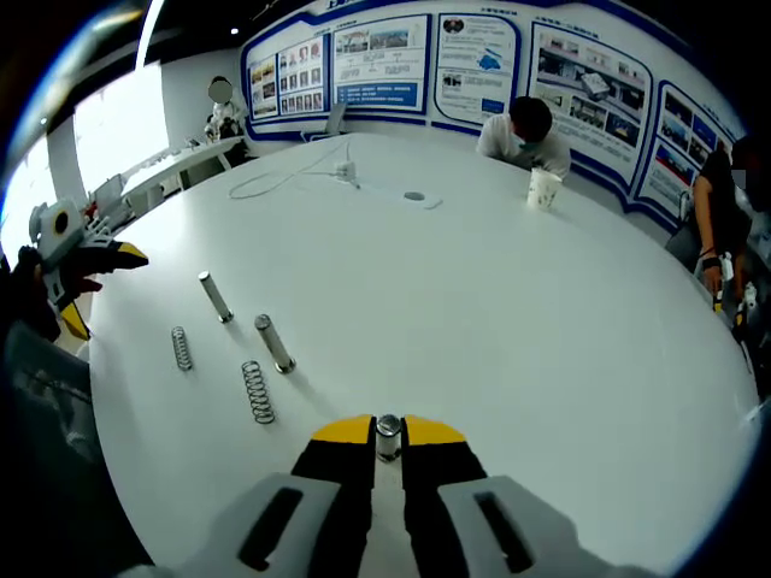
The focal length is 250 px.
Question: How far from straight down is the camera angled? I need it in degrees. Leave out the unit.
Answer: 47

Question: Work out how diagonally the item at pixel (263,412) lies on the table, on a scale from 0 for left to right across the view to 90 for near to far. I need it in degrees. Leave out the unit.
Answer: 62

